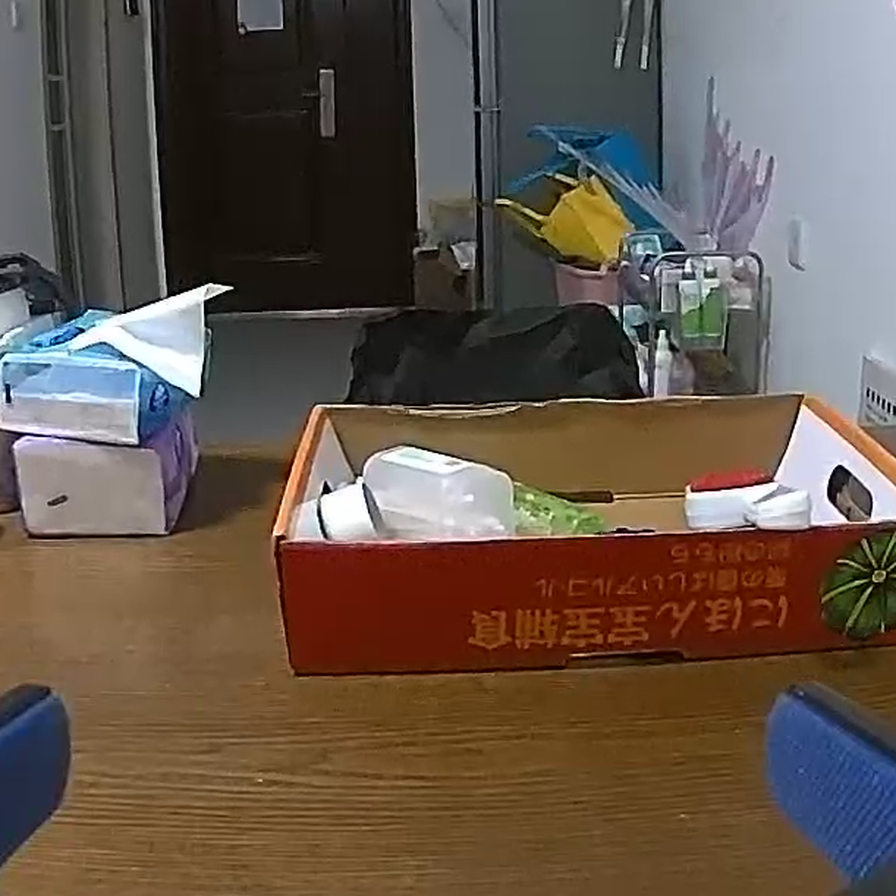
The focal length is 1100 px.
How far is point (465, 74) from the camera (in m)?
4.79
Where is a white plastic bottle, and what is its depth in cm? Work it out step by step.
Location: (430, 494)
Opposite edges: (368, 492), (513, 492)
Span in the image = 513 − 368 = 145 px
Real span ≈ 8.0 cm
Depth = focal length × real span / span in the image = 1100 × 8.0 / 145 = 60.7 cm
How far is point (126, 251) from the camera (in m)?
4.52
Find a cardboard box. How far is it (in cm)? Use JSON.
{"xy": [659, 587], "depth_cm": 50.0}
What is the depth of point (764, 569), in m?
0.50
